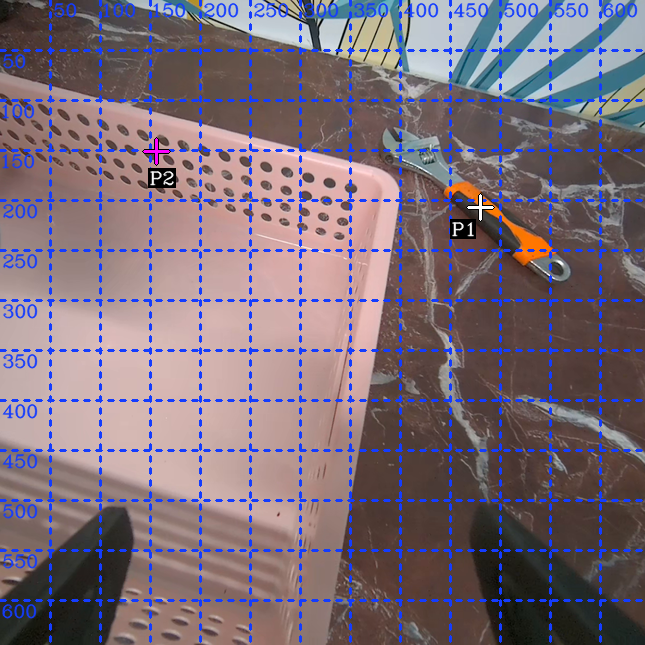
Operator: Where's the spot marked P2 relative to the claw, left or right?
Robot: left
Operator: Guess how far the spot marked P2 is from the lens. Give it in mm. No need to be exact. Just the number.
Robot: 259
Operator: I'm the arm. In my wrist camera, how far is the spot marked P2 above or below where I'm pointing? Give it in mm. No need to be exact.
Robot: up by 71
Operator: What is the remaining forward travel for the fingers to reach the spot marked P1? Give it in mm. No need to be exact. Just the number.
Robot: 265
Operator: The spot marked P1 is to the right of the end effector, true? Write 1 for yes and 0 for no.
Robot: 1
